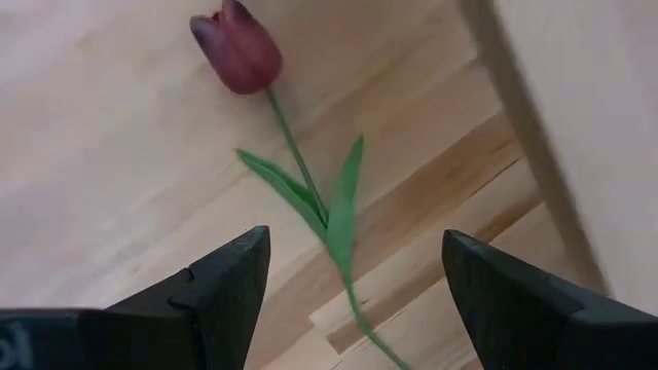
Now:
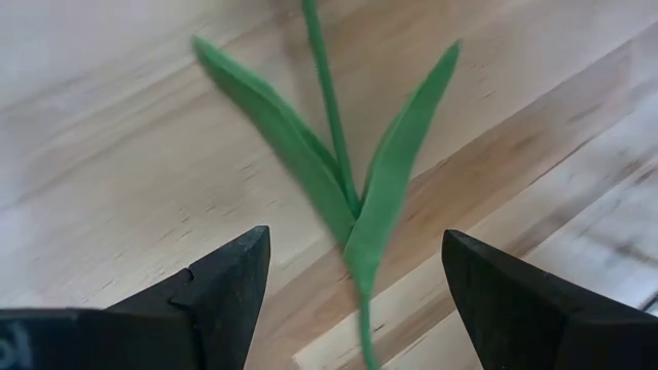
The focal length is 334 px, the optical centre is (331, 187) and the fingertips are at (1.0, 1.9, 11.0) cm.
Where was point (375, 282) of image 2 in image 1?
[352, 270]
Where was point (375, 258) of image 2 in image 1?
[347, 254]
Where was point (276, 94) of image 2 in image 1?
[279, 168]
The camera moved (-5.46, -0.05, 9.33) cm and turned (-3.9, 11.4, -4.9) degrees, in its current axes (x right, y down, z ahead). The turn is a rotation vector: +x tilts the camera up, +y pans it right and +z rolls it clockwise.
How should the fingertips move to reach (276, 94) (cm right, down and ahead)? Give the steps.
In image 1: (279, 168)
Lens distortion: small
Corrected for the turn = (279, 168) rotated by (3.9, -11.4, 4.9) degrees = (210, 136)
Disparity in x = 210 - 276 = -66 px
Pixels from centre = 210 - 331 = -121 px
Depth = (focal length × move right - pixels from centre × move ahead) / disparity = (334 × (-5.46) - (-121) × 9.33) / (-66) = (-1823.64 - (-1128.93)) / (-66) = -694.71 / (-66) = 10.5 cm
Right of the camera = (x - centre x) × depth / focal length = (276 - 331) × 10.5 / 334 = -1.7 cm
Down from the camera = (y - centre y) × depth / focal length = (94 - 187) × 10.5 / 334 = -2.9 cm
From the fingertips = (right, down, depth) - fingertips = (-1.7, -2.9, 10.5) - (1.0, 1.9, 11.0) = (-2.7, -4.8, -0.5) cm
Between the fingers? no
